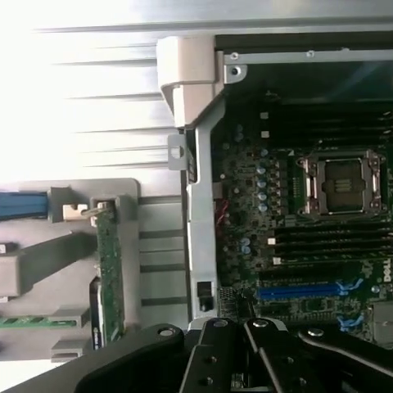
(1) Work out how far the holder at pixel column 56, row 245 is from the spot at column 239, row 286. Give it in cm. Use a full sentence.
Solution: The spot at column 239, row 286 lies at a distance from the holder at pixel column 56, row 245 of about 19.4cm.
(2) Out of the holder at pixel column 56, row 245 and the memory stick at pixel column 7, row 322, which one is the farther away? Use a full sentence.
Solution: Depth comparison of the holder at pixel column 56, row 245 and the memory stick at pixel column 7, row 322: the farther is the memory stick.
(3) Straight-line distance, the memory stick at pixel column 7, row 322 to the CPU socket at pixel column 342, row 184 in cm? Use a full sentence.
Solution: The Euclidean distance from the memory stick at pixel column 7, row 322 to the CPU socket at pixel column 342, row 184 measures 40.1cm.
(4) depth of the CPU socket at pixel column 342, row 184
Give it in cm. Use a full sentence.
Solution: The depth at the CPU socket at pixel column 342, row 184 is 34.8cm.
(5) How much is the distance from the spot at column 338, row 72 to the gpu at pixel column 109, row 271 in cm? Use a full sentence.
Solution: The distance separating the spot at column 338, row 72 and the gpu at pixel column 109, row 271 is roughly 26.8cm.
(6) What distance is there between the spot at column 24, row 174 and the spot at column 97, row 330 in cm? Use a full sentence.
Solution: Going straight from the spot at column 24, row 174 to the spot at column 97, row 330 covers 20.2cm.
